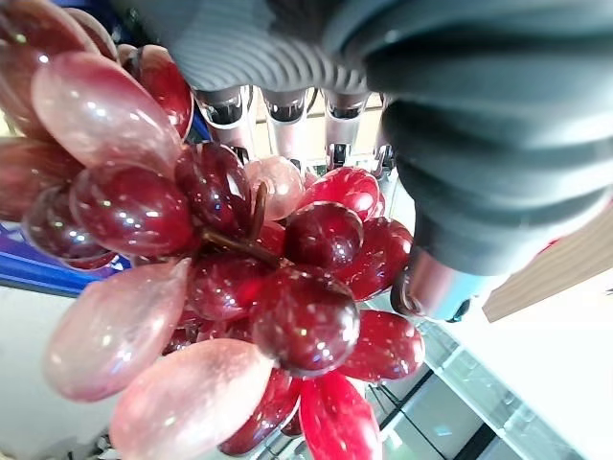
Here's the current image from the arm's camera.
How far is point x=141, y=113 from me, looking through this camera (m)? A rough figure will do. 0.09 m
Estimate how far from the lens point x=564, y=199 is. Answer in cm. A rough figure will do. 5 cm
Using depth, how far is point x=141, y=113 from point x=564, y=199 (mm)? 103 mm
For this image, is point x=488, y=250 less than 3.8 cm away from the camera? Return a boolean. false
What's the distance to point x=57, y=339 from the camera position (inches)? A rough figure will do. 3 in
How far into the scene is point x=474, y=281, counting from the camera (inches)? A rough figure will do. 3 in
